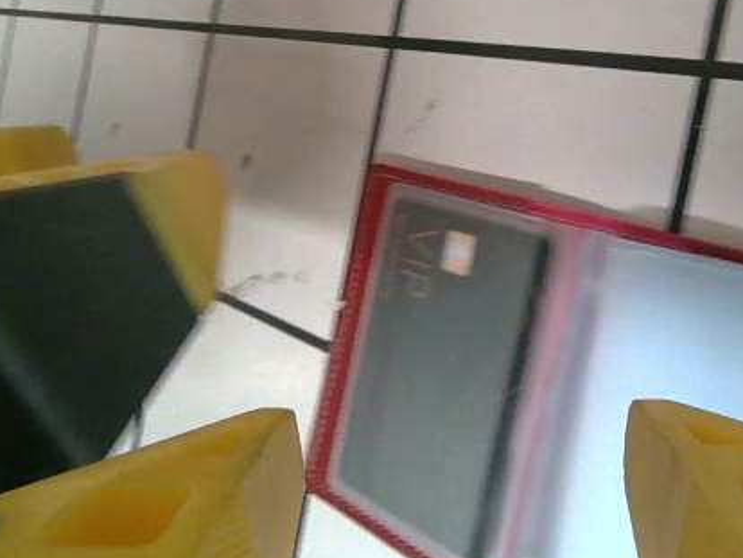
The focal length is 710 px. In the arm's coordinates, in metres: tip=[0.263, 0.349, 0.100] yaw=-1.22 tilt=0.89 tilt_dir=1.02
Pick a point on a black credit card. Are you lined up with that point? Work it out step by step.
Black credit card: pixel (451, 322)
Where the gripper would land if it went straight down: (690, 385)
Error right in the picture ≈ -0.064 m
Error up in the picture ≈ 0.015 m
Picture right, in the arm's axes = (cos(yaw), sin(yaw)) = (cos(-1.22), sin(-1.22)) = (0.344, -0.939)
Picture up, in the arm's axes = (-sin(yaw), cos(yaw)) = (0.939, 0.344)
Move = error right × picture right + error up × picture up = -0.064 × (0.344, -0.939) + 0.015 × (0.939, 0.344) = (-0.008, 0.065) m
Target = tip + move = (0.263, 0.349) + (-0.008, 0.065) = (0.255, 0.414) m
Length of the move = √((-0.008)² + 0.065²) = 0.065 m
Lined up (within 0.02 m)? 0.065 ≥ 0.02, so no
